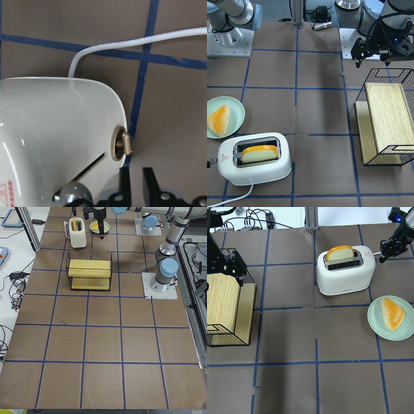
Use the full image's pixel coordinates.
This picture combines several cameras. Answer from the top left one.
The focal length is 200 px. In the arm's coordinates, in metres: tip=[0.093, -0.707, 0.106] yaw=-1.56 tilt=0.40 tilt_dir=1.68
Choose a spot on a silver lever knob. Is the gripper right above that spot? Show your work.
Silver lever knob: at (73, 190)
Where the gripper would land: (163, 142)
Error right in the image ~ -0.028 m
Error up in the image ~ 0.009 m, after correcting for the viewing angle (in raw pixels, the point is below the landing spot)
Image right, in the arm's axes = (cos(yaw), sin(yaw)) = (cos(-1.56), sin(-1.56)) = (0.011, -1.000)
Image up, in the arm's axes = (-sin(yaw), cos(yaw)) = (1.000, 0.011)
Move = error right * image right + error up * image up = -0.028 * (0.011, -1.000) + 0.009 * (1.000, 0.011) = (0.009, 0.028) m
Goal = tip + move = (0.093, -0.707) + (0.009, 0.028) = (0.102, -0.679) m
Distance to move = sqrt(0.009**2 + 0.028**2) = 0.029 m
Lined up (within 0.02 m)? 0.029 >= 0.02, so no
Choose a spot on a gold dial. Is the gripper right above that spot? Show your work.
Gold dial: at (122, 148)
Where the gripper would land: (163, 142)
Error right in the image ~ -0.036 m
Error up in the image ~ 0.002 m
Image right, in the arm's axes = (cos(yaw), sin(yaw)) = (cos(-1.56), sin(-1.56)) = (0.011, -1.000)
Image up, in the arm's axes = (-sin(yaw), cos(yaw)) = (1.000, 0.011)
Move = error right * image right + error up * image up = -0.036 * (0.011, -1.000) + 0.002 * (1.000, 0.011) = (0.002, 0.036) m
Goal = tip + move = (0.093, -0.707) + (0.002, 0.036) = (0.095, -0.671) m
Distance to move = sqrt(0.002**2 + 0.036**2) = 0.036 m
Lined up (within 0.02 m)? 0.036 >= 0.02, so no
